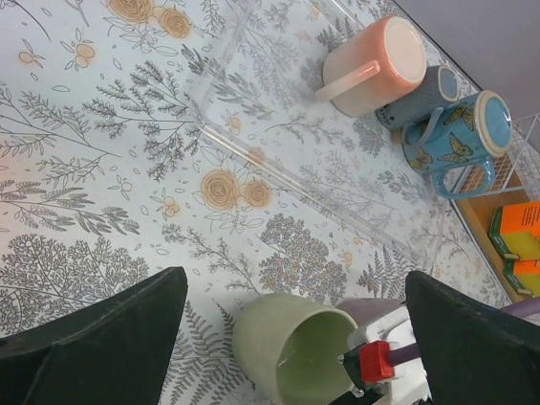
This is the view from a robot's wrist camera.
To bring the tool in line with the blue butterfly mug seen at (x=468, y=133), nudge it right.
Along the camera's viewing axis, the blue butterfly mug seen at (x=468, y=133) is 17.7 inches out.
